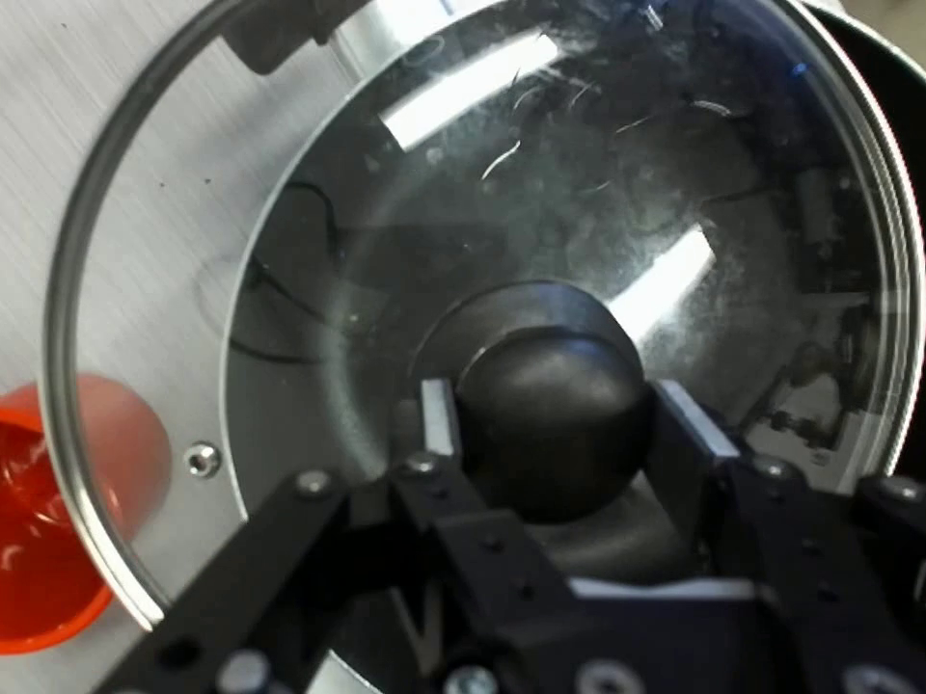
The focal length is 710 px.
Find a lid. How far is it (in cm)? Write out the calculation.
Position in the image: (632, 150)
Edge pixels: (45, 339), (901, 172)
Apparent size = √((901 − 45)² + (339 − 172)²) = 872 px
True size ≈ 24.5 cm
Distance = focal length × true size / apparent size = 710 × 24.5 / 872 = 19.9 cm
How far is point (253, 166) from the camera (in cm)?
31.2
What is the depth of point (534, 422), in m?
0.156
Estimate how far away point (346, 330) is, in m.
0.207
